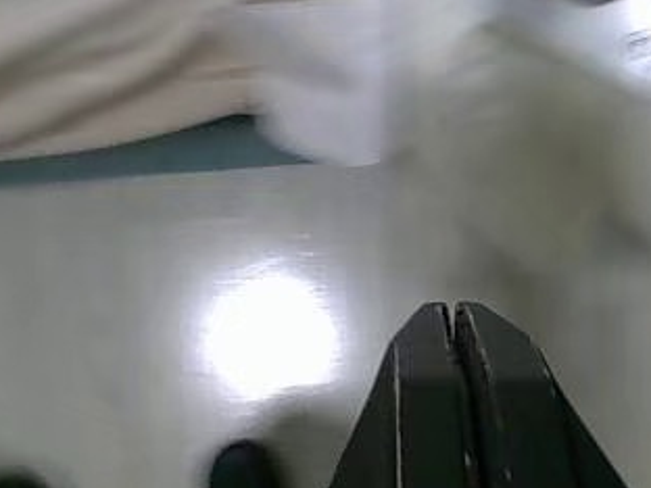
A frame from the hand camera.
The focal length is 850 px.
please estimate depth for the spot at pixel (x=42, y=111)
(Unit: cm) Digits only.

38.3

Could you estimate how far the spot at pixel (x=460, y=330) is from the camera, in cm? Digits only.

10.2

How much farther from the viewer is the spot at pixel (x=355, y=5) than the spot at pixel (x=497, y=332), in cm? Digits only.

12.7

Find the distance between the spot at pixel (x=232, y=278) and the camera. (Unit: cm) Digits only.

67.5

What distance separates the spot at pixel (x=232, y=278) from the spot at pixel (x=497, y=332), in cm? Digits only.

58.7

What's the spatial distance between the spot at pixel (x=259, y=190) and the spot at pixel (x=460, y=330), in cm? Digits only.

58.2

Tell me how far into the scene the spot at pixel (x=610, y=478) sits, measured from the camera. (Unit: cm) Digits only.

7.9

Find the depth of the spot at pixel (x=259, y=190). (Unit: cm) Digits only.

67.8

